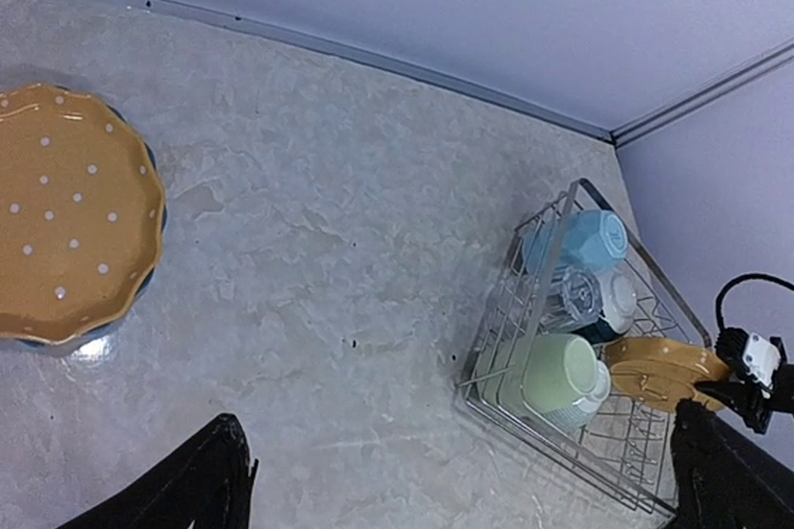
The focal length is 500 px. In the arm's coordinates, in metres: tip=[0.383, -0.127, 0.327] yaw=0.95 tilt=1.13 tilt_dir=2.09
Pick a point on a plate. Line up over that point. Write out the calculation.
Plate: at (82, 198)
Where the gripper would land: (177, 428)
Error right in the picture: about -0.106 m
Error up in the picture: about 0.145 m
Picture right, in the arm's axes = (cos(yaw), sin(yaw)) = (cos(0.95), sin(0.95)) = (0.582, 0.813)
Picture up, in the arm's axes = (-sin(yaw), cos(yaw)) = (-0.813, 0.582)
Move = error right * picture right + error up * picture up = -0.106 * (0.582, 0.813) + 0.145 * (-0.813, 0.582) = (-0.180, -0.002) m
Goal = tip + move = (0.383, -0.127) + (-0.180, -0.002) = (0.203, -0.129) m
Length of the move = sqrt((-0.180)^2 + (-0.002)^2) = 0.180 m
Lined up before moving (within 0.02 m)? 0.180 >= 0.02, so no
